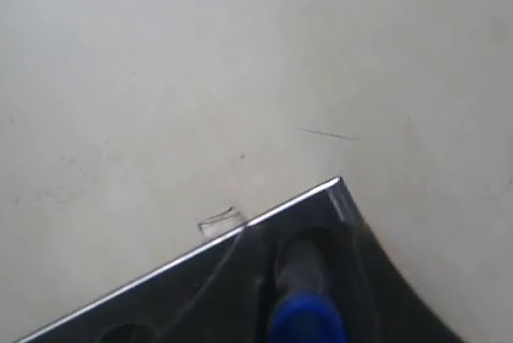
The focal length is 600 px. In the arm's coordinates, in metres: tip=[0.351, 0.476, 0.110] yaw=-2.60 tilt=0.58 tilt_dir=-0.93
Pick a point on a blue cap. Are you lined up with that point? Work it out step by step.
Blue cap: at (306, 335)
Spot straight below the gripper: (306, 267)
Offset right in the picture ≈ 0.002 m
Offset up in the picture ≈ -0.009 m
Picture right, in the arm's axes = (cos(yaw), sin(yaw)) = (cos(-2.60), sin(-2.60)) = (-0.857, -0.516)
Picture up, in the arm's axes = (-sin(yaw), cos(yaw)) = (0.516, -0.857)
Move = offset right · picture right + offset up · picture up = 0.002 · (-0.857, -0.516) + (-0.009) · (0.516, -0.857) = (-0.006, 0.007) m
Goal = tip + move = (0.351, 0.476) + (-0.006, 0.007) = (0.345, 0.483) m
Distance to move = √((-0.006)² + 0.007²) = 0.009 m
Lined up (within 0.02 m)? 0.009 < 0.02, so yes
